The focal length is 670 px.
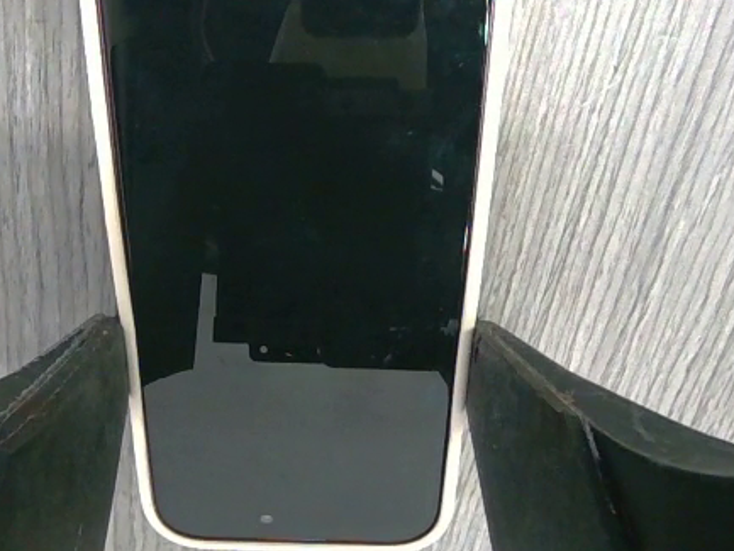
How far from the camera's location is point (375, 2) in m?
0.110

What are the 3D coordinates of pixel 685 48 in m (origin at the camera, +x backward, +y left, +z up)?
(-0.130, -0.061, 0.044)

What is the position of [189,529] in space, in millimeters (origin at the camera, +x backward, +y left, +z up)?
(-155, 42, -60)

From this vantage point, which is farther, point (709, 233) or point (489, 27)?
point (709, 233)

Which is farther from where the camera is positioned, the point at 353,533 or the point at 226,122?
the point at 353,533

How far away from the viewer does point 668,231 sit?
14.7 cm

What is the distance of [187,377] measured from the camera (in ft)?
0.424

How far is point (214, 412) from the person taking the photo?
142 millimetres

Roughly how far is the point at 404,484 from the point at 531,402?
6.2cm

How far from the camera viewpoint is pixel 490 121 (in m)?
0.120

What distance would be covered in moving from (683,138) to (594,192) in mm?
20

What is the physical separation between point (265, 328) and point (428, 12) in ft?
0.219

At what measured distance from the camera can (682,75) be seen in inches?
5.22

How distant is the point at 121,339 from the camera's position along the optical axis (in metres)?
0.129

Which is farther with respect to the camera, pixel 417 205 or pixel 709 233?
pixel 709 233

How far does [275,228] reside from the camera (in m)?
0.126

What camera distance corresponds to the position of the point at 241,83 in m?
0.115

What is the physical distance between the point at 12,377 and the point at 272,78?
0.065 metres

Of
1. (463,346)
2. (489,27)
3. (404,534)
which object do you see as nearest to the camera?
(489,27)

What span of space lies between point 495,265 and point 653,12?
0.058 meters

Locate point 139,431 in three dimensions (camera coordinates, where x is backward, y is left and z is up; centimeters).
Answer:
(-9.4, 3.3, -2.2)

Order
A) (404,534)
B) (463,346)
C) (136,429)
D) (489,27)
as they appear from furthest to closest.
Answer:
(404,534)
(463,346)
(489,27)
(136,429)
